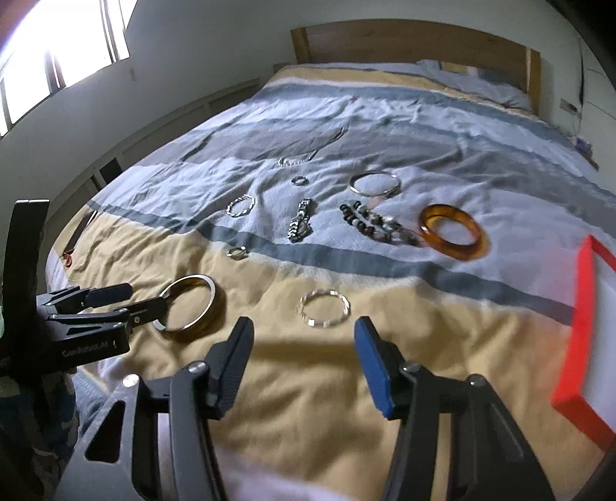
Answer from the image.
Measured from the camera, point (330, 405) sits behind point (377, 372) by 0.048 meters.
The straight-line distance between point (225, 157) and point (376, 151) is 0.299 meters.
In camera coordinates, point (364, 283) has a depth of 0.190 meters.
